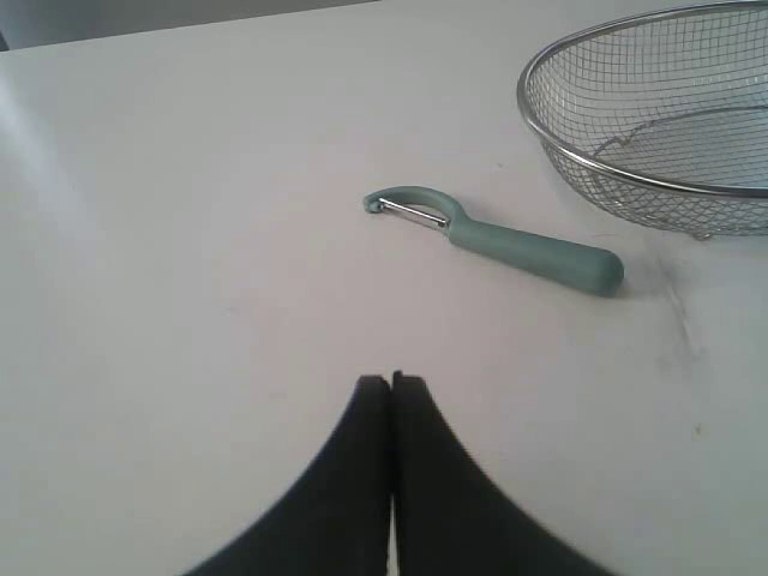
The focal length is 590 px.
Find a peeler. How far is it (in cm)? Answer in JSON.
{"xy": [510, 240], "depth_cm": 32.4}
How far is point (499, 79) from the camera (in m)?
0.508
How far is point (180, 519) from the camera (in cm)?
23.6
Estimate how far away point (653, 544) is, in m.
0.215
